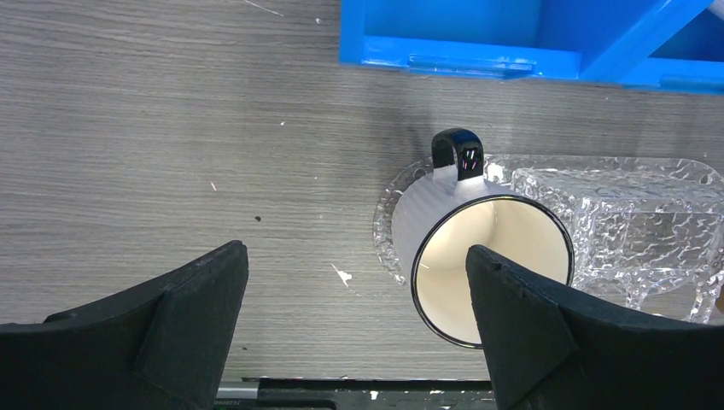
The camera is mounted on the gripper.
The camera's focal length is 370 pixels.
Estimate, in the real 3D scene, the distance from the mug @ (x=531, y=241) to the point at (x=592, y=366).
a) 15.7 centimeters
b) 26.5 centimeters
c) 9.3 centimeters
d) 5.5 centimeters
a
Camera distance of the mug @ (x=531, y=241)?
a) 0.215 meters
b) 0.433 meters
a
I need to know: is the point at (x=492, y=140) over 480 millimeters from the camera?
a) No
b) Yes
a
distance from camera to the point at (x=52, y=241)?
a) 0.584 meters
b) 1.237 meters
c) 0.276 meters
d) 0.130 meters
c
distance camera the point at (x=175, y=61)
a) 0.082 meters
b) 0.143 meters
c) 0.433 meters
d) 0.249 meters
d
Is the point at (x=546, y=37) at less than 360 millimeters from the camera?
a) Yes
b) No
a
